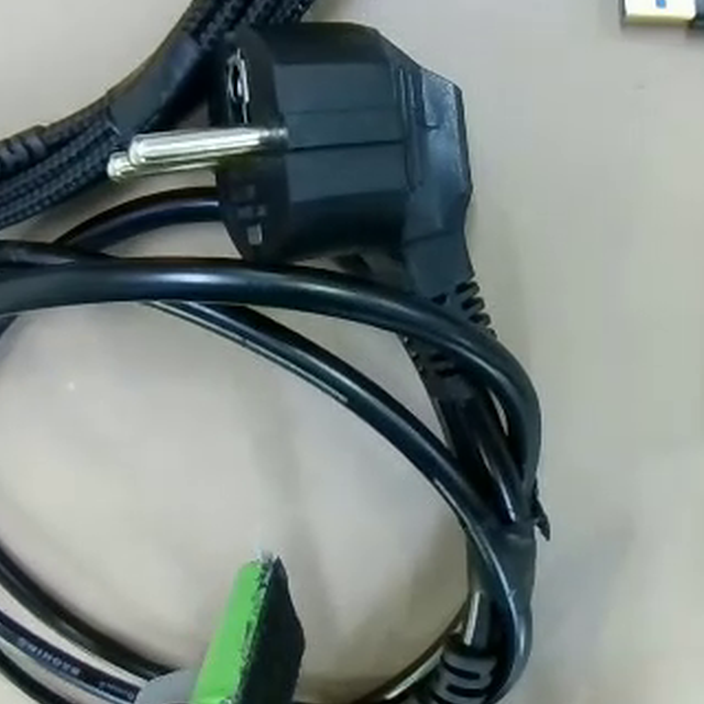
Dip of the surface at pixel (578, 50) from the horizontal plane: 0 degrees
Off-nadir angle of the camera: 23 degrees
